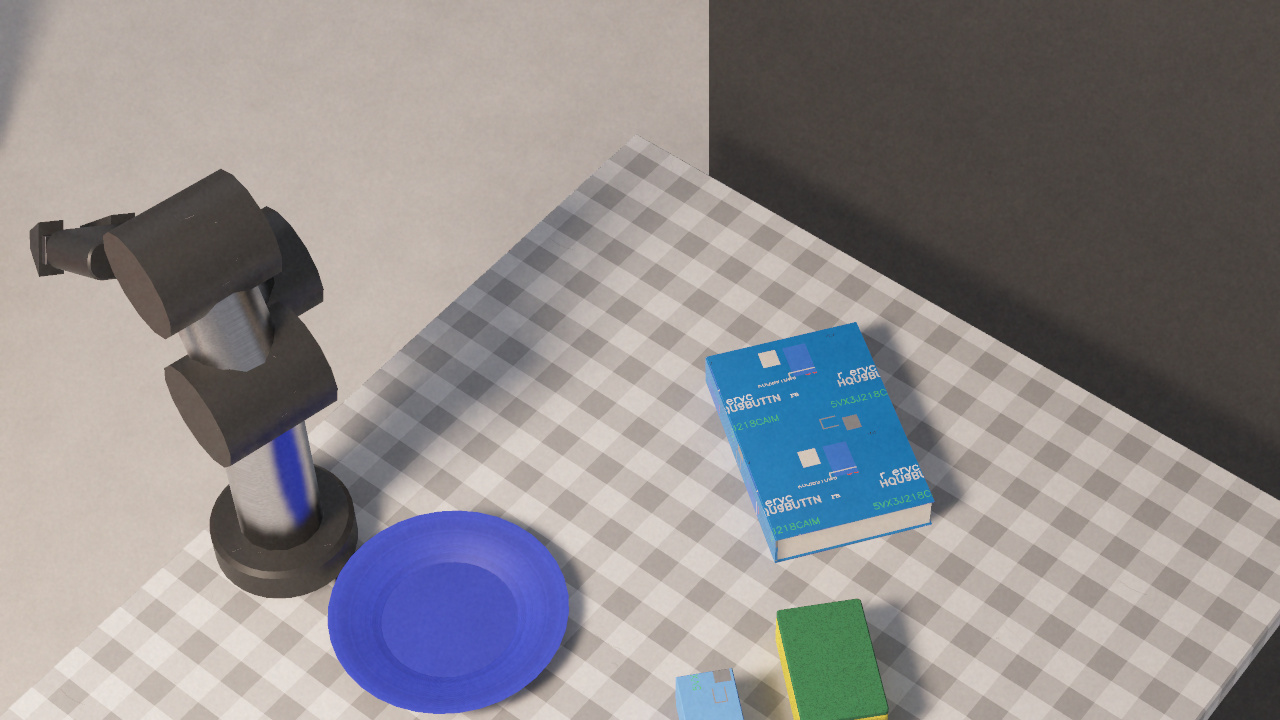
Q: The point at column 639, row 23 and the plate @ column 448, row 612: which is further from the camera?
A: the point at column 639, row 23
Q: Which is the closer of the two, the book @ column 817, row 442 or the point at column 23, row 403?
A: the book @ column 817, row 442
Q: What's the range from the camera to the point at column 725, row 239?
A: around 217 cm
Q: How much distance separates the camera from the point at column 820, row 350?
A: around 205 cm
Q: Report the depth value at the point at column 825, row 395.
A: around 202 cm
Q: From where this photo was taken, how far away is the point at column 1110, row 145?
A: around 204 cm
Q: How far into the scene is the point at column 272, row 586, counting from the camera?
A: around 193 cm
